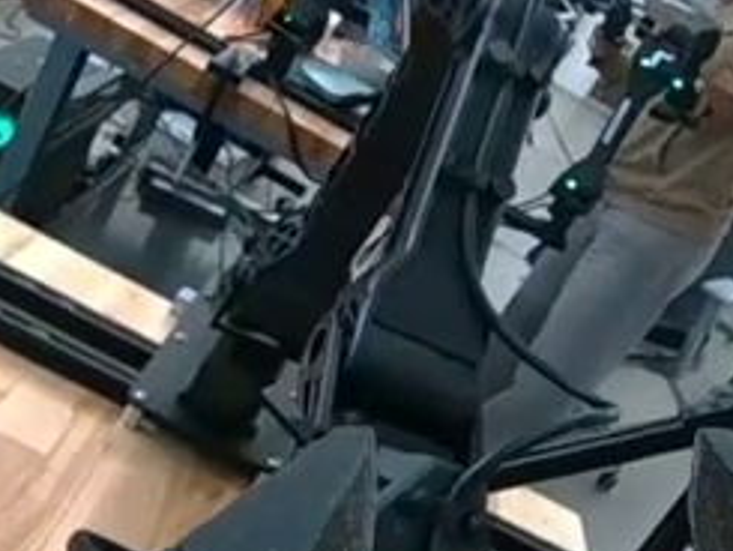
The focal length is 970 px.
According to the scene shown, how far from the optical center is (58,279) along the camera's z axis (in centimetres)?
84.6

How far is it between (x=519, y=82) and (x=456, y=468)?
7.84 inches

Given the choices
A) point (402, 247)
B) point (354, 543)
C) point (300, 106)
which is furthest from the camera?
point (300, 106)

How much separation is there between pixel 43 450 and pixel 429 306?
0.34 meters

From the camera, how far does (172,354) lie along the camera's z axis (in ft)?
2.57

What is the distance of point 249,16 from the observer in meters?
2.18

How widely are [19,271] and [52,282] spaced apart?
1.26 inches

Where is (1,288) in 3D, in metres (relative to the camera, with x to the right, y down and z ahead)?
(-0.277, 0.011, 0.772)

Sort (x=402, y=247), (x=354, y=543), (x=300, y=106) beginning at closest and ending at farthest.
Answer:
(x=354, y=543), (x=402, y=247), (x=300, y=106)

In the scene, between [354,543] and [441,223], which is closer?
[354,543]

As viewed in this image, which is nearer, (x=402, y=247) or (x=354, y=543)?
(x=354, y=543)

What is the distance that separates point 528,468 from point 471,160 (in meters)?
0.36

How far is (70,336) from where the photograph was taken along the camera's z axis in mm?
763

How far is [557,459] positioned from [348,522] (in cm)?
68.4

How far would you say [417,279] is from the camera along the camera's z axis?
0.44 m

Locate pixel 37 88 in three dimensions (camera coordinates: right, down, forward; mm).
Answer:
(-630, -360, 1952)

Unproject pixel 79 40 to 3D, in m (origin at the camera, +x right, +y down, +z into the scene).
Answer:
(-0.500, -0.413, 1.773)

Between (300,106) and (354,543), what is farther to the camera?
(300,106)

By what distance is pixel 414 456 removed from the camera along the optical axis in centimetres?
39.7

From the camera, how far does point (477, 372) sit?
0.44m

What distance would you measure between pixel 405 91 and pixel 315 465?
0.51 meters

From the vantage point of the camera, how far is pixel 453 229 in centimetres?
45.1

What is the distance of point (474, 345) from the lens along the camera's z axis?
439mm
